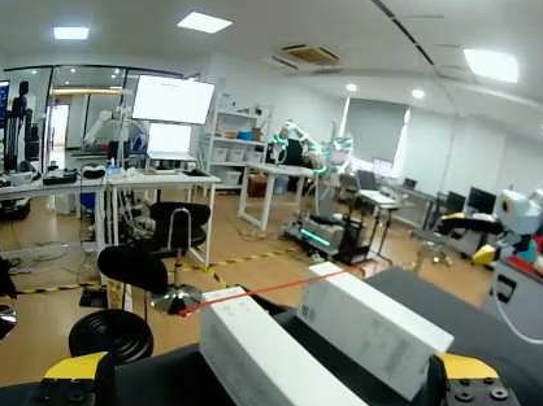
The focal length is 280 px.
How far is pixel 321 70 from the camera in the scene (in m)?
4.575

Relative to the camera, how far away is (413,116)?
4.839 metres

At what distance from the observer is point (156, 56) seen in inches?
177.18

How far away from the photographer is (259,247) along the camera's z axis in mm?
2811

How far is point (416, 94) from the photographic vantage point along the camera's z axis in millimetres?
4059

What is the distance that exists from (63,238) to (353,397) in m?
2.961

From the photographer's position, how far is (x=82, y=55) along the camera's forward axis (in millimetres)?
3875

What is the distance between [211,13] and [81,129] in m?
3.490

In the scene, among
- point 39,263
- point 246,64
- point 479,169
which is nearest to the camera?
point 39,263

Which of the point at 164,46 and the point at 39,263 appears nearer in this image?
the point at 39,263

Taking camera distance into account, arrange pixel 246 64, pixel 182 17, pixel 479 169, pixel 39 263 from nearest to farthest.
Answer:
1. pixel 39 263
2. pixel 182 17
3. pixel 479 169
4. pixel 246 64

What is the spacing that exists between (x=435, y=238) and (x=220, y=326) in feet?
7.747

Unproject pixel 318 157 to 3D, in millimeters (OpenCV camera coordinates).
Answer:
(507, -497, 2920)

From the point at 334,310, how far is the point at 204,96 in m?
2.024

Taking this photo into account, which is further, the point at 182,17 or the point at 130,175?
the point at 182,17

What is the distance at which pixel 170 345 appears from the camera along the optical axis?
1273 mm

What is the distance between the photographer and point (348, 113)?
596.0cm

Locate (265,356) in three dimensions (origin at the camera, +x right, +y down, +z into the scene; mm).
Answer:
(-6, 157, 251)

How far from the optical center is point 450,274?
2.960 metres

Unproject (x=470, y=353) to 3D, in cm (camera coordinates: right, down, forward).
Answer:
(44.4, 31.3, 41.8)

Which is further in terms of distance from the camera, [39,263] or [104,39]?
[104,39]

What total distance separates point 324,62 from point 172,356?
4700 mm

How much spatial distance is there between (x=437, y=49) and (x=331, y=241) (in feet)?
8.551
